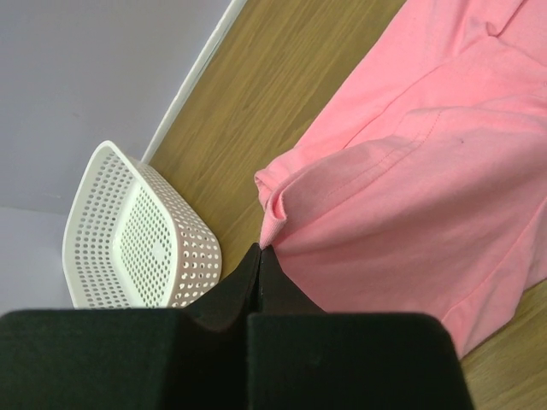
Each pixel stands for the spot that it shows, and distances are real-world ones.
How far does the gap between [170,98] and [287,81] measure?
10.85 inches

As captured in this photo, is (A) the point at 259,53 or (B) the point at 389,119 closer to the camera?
(B) the point at 389,119

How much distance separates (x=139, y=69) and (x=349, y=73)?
0.360 m

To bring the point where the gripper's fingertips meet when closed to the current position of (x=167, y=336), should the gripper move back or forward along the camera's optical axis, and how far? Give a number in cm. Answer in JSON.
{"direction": "back", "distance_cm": 11.7}

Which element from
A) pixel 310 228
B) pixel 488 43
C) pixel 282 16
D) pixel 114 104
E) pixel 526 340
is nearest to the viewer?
pixel 310 228

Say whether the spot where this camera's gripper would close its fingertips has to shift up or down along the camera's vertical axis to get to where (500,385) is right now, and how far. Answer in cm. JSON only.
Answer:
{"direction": "down", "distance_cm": 10.1}

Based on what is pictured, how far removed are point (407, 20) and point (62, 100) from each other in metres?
0.498

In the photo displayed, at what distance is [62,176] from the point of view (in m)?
0.598

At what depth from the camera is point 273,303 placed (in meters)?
0.081

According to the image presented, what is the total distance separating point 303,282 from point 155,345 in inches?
5.51

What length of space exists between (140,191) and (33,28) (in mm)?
271

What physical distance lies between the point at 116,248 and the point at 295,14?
49.3 cm

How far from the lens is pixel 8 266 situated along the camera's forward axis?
1.733 ft

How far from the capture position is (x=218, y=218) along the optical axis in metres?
0.444

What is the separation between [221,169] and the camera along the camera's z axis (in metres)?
0.457

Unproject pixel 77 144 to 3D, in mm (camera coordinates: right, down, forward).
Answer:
(-342, -112, 570)

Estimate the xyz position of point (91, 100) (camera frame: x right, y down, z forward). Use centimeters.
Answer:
(-29.7, -17.6, 53.2)

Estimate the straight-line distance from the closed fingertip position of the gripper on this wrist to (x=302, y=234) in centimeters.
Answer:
2.0

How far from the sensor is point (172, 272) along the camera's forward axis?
0.338 meters

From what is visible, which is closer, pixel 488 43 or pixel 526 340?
pixel 526 340

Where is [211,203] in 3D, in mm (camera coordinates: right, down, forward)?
(-88, -8, 460)

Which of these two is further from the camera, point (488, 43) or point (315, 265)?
point (488, 43)

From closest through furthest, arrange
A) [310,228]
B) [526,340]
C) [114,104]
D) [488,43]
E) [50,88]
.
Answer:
[310,228] < [526,340] < [488,43] < [50,88] < [114,104]

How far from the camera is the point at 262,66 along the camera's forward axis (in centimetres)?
43.6

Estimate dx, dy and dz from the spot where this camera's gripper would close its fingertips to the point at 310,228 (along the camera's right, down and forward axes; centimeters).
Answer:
(2.2, -0.7, 1.0)

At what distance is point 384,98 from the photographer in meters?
0.302

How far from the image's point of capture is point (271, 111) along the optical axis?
1.346 ft
